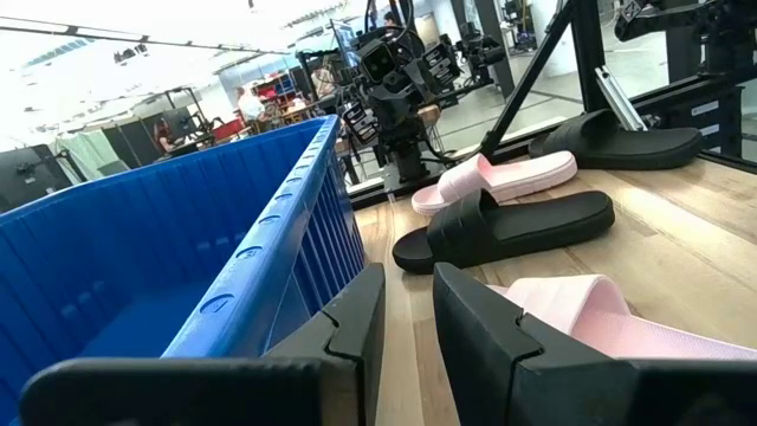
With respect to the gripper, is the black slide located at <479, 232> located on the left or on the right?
My answer: right.
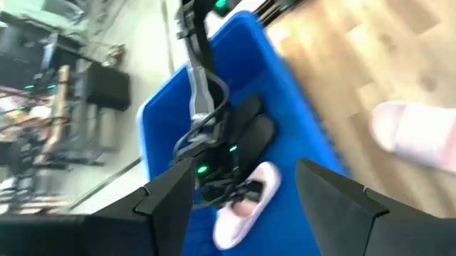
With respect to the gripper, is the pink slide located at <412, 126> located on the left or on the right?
My answer: right.
